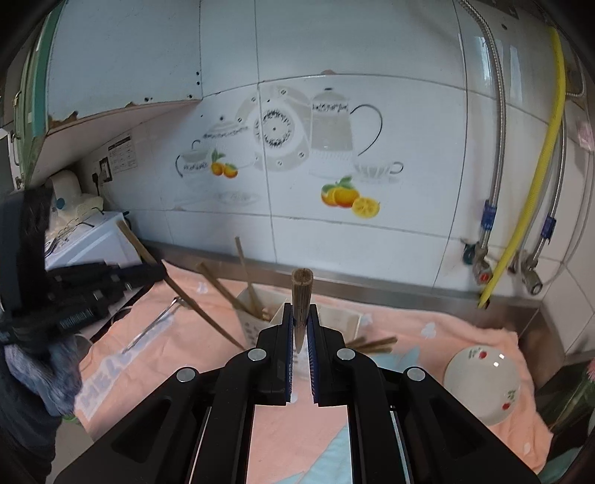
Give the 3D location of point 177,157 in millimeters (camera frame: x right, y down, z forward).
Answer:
(-266, -213, 427)

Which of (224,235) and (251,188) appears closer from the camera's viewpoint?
(251,188)

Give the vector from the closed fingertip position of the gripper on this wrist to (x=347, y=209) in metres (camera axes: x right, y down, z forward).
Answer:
(0.083, -0.109, 0.244)

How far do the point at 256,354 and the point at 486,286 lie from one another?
47.0 centimetres

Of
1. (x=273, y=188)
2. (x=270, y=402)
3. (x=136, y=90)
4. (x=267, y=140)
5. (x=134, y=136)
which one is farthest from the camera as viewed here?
(x=134, y=136)

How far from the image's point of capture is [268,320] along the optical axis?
16.18 inches

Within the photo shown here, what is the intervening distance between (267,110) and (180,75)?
179 millimetres

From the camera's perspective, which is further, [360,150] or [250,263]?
[250,263]

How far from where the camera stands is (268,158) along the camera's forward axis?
370 mm

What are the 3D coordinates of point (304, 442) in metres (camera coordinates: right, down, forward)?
(0.011, 0.296, 0.268)

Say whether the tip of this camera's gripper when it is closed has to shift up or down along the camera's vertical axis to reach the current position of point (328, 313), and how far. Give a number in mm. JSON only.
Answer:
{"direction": "down", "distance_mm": 57}

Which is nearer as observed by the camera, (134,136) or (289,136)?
(289,136)

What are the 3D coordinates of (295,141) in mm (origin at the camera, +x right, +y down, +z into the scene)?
(-3, -180, 339)

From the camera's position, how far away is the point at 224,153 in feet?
1.274

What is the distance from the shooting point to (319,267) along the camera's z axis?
457mm

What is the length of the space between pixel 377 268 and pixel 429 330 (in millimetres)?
179

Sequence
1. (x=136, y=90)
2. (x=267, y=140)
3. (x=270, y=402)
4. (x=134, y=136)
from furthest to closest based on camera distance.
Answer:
(x=134, y=136)
(x=267, y=140)
(x=136, y=90)
(x=270, y=402)

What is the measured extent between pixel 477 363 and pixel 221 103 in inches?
27.75

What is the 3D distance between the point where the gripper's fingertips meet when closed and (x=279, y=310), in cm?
24.2

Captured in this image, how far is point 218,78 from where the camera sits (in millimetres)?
306

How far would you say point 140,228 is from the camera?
0.624 meters

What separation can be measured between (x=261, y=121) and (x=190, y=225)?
31.8 cm

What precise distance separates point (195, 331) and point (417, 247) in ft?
1.621

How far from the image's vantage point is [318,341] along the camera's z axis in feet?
0.282

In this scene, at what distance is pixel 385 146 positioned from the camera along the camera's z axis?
29.5cm

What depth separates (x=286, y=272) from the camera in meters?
0.466

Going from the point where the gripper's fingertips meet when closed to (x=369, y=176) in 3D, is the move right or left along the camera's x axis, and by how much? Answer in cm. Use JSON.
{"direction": "right", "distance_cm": 11.2}
